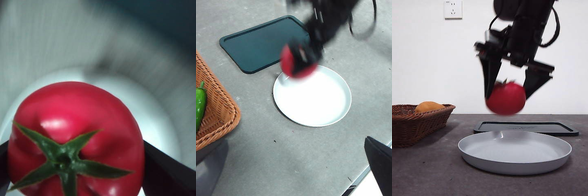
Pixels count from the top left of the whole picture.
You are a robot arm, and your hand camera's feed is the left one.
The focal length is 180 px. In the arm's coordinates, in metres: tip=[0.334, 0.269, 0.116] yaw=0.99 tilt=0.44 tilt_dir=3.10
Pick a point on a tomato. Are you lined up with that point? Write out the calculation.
Tomato: pixel (75, 135)
Spot straight below the gripper: (76, 141)
Offset right in the image ~ 0.011 m
Offset up in the image ~ 0.014 m
Image right, in the arm's axes = (cos(yaw), sin(yaw)) = (cos(0.99), sin(0.99)) = (0.549, 0.836)
Image up, in the arm's axes = (-sin(yaw), cos(yaw)) = (-0.836, 0.549)
Move = offset right * image right + offset up * image up = 0.011 * (0.549, 0.836) + 0.014 * (-0.836, 0.549) = (-0.006, 0.017) m
New position = tip + move = (0.334, 0.269) + (-0.006, 0.017) = (0.328, 0.286) m
Length of the move = sqrt((-0.006)**2 + 0.017**2) = 0.018 m
Lined up (within 0.02 m)? 0.018 < 0.02, so yes
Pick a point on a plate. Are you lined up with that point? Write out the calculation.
Plate: pixel (161, 118)
Spot straight below the gripper: (76, 141)
Offset right in the image ~ 0.070 m
Offset up in the image ~ 0.010 m
Image right, in the arm's axes = (cos(yaw), sin(yaw)) = (cos(0.99), sin(0.99)) = (0.549, 0.836)
Image up, in the arm's axes = (-sin(yaw), cos(yaw)) = (-0.836, 0.549)
Move = offset right * image right + offset up * image up = 0.070 * (0.549, 0.836) + 0.010 * (-0.836, 0.549) = (0.030, 0.064) m
New position = tip + move = (0.334, 0.269) + (0.030, 0.064) = (0.364, 0.333) m
Length of the move = sqrt(0.030**2 + 0.064**2) = 0.071 m
Lined up (within 0.02 m)? 0.071 >= 0.02, so no
